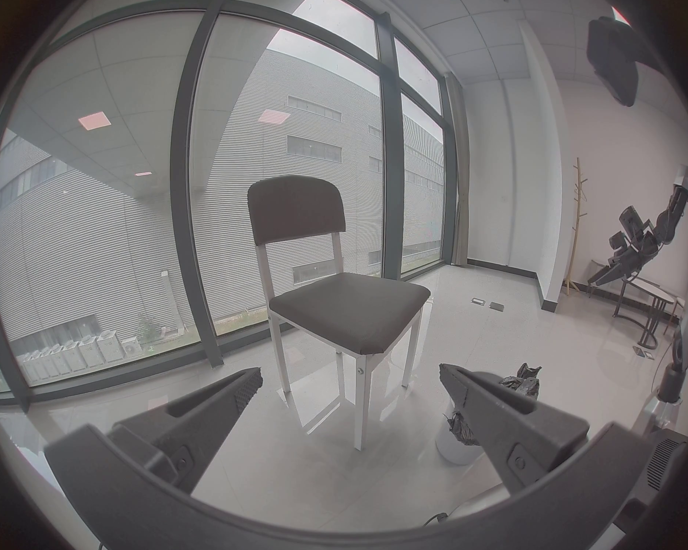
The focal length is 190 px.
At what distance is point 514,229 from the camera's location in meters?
2.080

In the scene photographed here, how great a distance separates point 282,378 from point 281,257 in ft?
2.207

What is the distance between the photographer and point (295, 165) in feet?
3.333

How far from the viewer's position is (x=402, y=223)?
1583 millimetres

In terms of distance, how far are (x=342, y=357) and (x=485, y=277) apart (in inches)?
86.28

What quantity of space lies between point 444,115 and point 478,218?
1625mm

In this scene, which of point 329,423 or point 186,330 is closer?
point 329,423

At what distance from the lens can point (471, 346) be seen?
0.912m

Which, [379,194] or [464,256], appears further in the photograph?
[464,256]

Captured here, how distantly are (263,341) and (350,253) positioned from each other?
86.8 centimetres

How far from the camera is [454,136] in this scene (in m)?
2.097

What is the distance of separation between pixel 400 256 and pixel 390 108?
4.379 ft

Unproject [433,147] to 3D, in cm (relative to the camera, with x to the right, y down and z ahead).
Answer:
(114.3, -163.2, 202.2)

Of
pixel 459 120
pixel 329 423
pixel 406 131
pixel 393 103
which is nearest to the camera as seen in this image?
pixel 329 423

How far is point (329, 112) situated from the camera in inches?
41.61

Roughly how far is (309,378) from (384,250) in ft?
4.132

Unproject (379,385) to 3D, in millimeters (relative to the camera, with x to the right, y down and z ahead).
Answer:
(148, 467, 727)

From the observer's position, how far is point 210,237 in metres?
0.809

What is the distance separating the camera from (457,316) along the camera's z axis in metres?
1.233

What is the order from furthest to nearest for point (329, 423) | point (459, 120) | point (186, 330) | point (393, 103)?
point (459, 120)
point (393, 103)
point (186, 330)
point (329, 423)

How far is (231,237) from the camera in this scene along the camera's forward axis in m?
0.878

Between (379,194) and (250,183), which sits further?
(379,194)

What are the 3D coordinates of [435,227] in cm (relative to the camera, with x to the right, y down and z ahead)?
(123.3, -64.1, 238.9)
